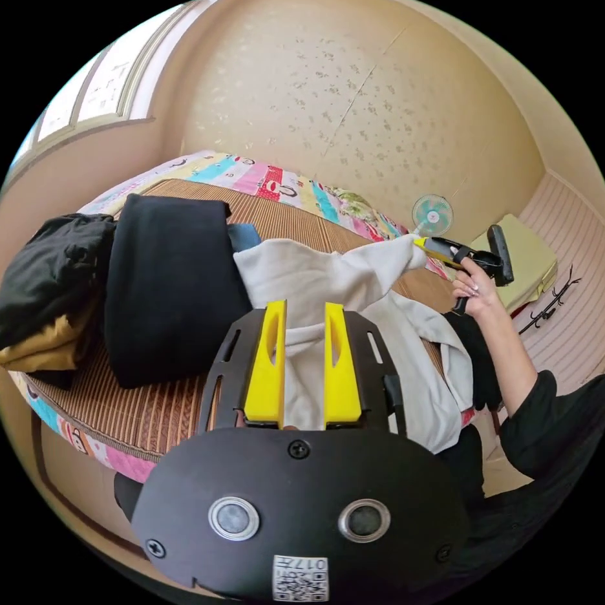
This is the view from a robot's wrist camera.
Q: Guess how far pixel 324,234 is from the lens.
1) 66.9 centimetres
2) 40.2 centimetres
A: 1
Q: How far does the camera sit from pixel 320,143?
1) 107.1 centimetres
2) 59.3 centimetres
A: 1
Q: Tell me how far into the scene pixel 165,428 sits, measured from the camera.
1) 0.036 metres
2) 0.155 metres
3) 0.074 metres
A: 2
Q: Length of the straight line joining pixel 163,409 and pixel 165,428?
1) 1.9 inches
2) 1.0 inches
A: 2
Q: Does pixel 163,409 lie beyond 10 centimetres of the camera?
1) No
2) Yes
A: 2
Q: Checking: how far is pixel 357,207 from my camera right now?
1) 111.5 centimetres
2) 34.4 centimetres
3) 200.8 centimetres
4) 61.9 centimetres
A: 1
